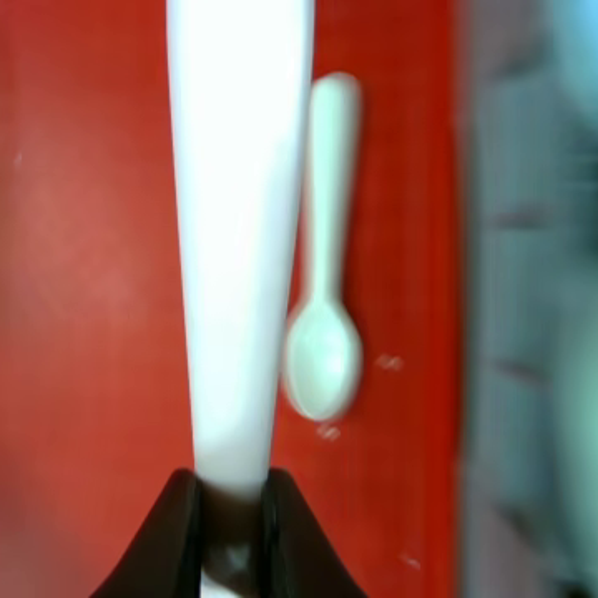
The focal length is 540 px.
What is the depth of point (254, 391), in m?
0.08
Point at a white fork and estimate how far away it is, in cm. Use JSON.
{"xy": [238, 249], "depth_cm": 7.6}
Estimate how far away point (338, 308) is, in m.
0.25
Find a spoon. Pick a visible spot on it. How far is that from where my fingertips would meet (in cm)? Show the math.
Where the fingertips would meet: at (227, 495), depth ≈ 9.5 cm
Spoon: at (323, 333), depth ≈ 25.1 cm
Forward = object depth - fingertip depth = 25.1 - 9.5 = 15.6 cm
Right of the fingertips ≈ 4.4 cm
Down from the fingertips ≈ -1.9 cm
Total distance = √(forward² + right² + down²) = √(15.6² + 4.4² + (-1.9)²) = 16.3 cm
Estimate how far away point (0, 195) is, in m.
0.30
